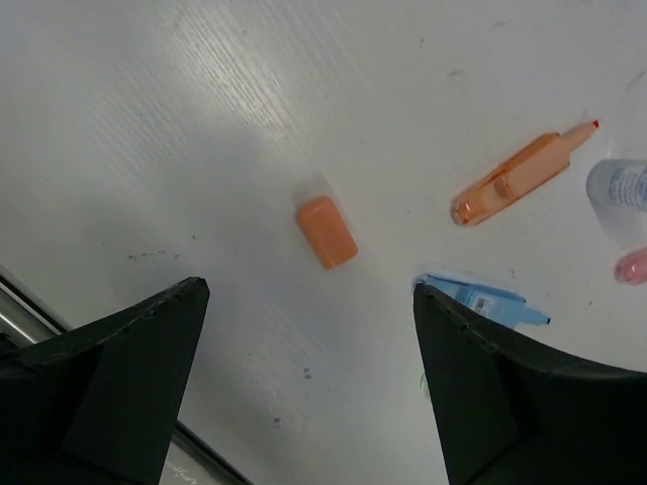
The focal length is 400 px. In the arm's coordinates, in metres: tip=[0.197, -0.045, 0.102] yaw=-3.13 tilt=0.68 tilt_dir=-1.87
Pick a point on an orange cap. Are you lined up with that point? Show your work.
Orange cap: at (319, 221)
Spot straight below the gripper: (276, 236)
Error right in the picture ≈ 0.023 m
Error up in the picture ≈ 0.012 m
Picture right, in the arm's axes = (cos(yaw), sin(yaw)) = (cos(-3.13), sin(-3.13)) = (-1.000, -0.012)
Picture up, in the arm's axes = (-sin(yaw), cos(yaw)) = (0.012, -1.000)
Move = error right · picture right + error up · picture up = 0.023 · (-1.000, -0.012) + 0.012 · (0.012, -1.000) = (-0.023, -0.012) m
Target = tip + move = (0.197, -0.045) + (-0.023, -0.012) = (0.174, -0.057) m
Distance to move = √((-0.023)² + (-0.012)²) = 0.026 m
Lined up (within 0.02 m)? 0.026 ≥ 0.02, so no
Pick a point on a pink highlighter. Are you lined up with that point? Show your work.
Pink highlighter: at (630, 272)
Spot straight below the gripper: (276, 236)
Error right in the picture ≈ 0.262 m
Error up in the picture ≈ -0.037 m
Picture right, in the arm's axes = (cos(yaw), sin(yaw)) = (cos(-3.13), sin(-3.13)) = (-1.000, -0.012)
Picture up, in the arm's axes = (-sin(yaw), cos(yaw)) = (0.012, -1.000)
Move = error right · picture right + error up · picture up = 0.262 · (-1.000, -0.012) + (-0.037) · (0.012, -1.000) = (-0.262, 0.034) m
Target = tip + move = (0.197, -0.045) + (-0.262, 0.034) = (-0.065, -0.011) m
Distance to move = √((-0.262)² + 0.034²) = 0.264 m
Lined up (within 0.02 m)? 0.264 ≥ 0.02, so no
